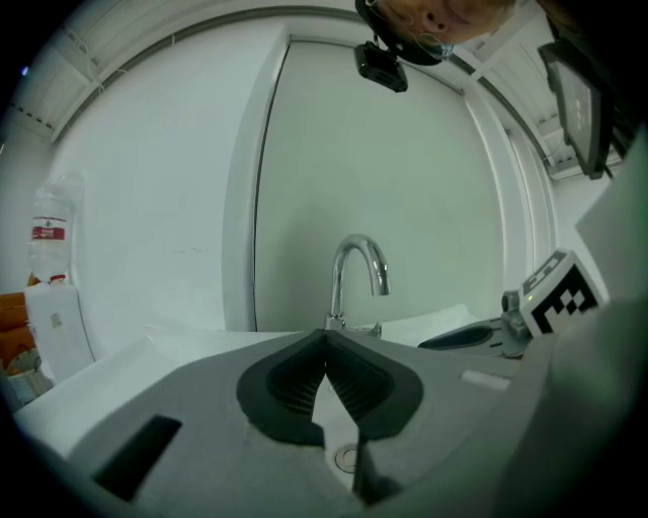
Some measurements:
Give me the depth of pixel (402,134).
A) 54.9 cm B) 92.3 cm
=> A
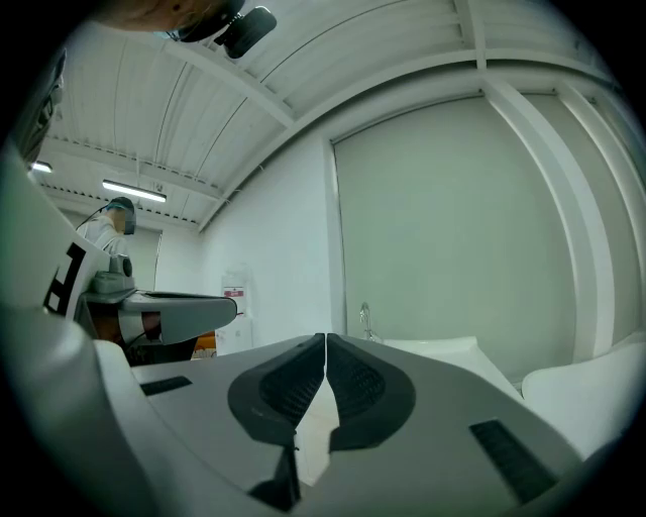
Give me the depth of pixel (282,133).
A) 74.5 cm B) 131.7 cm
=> B
